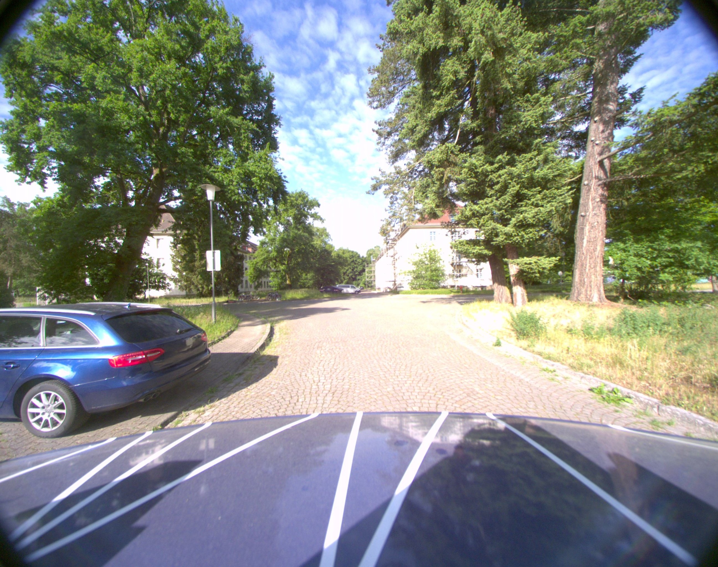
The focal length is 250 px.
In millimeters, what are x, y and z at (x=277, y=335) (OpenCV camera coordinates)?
(-3125, 1836, 9463)

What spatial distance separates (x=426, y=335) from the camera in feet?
27.3

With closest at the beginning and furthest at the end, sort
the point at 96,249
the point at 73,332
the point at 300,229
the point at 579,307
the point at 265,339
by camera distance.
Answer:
the point at 73,332
the point at 265,339
the point at 579,307
the point at 96,249
the point at 300,229

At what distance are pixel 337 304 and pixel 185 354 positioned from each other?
18.8 meters

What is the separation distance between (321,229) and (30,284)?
69800mm

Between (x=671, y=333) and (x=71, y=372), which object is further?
(x=671, y=333)

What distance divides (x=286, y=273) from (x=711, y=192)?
5023 cm

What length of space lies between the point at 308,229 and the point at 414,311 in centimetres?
4193

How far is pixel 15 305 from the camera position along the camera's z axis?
57.6 ft

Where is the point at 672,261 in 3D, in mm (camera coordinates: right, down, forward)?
(10391, -818, 8404)

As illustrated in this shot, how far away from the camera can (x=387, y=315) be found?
13.8 metres

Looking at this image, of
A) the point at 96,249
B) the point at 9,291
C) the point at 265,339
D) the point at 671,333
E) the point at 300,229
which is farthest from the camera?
the point at 300,229

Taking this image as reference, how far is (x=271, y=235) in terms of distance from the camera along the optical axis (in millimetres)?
49995

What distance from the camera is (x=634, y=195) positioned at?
36.8ft

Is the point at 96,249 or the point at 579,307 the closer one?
the point at 579,307

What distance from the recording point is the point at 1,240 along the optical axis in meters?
51.4

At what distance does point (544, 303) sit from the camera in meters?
11.3

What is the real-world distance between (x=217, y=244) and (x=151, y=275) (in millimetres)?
23313

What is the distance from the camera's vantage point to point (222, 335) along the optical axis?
27.1 feet

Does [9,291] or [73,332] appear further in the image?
[9,291]

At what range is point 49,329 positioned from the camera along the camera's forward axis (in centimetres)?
301

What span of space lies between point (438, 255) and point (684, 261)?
31.0 m

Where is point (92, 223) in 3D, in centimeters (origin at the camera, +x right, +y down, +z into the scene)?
(-1545, -363, 1455)
